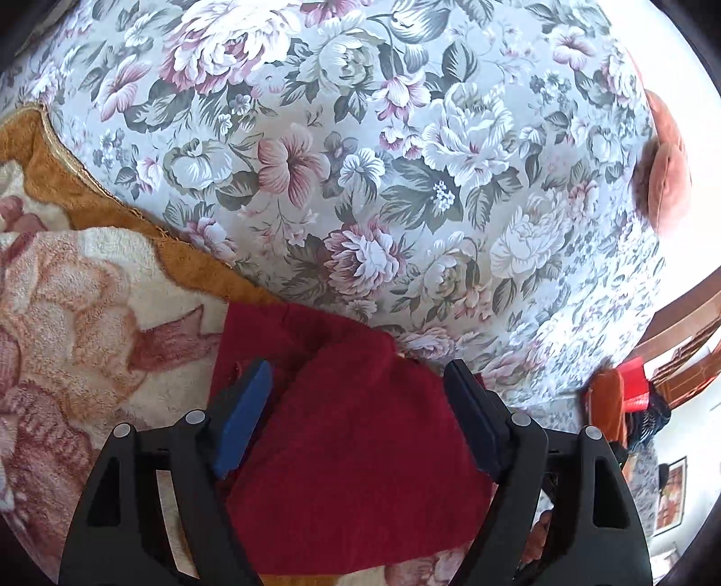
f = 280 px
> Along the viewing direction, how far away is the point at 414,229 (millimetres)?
approx. 256 millimetres
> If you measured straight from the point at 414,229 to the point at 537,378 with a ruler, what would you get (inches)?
approx. 16.5 inches
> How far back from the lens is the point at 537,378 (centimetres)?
approx. 44.2 centimetres
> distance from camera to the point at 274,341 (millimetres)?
approx. 219 millimetres
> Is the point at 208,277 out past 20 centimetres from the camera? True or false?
true
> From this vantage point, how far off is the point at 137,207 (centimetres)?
approx. 20.8 centimetres
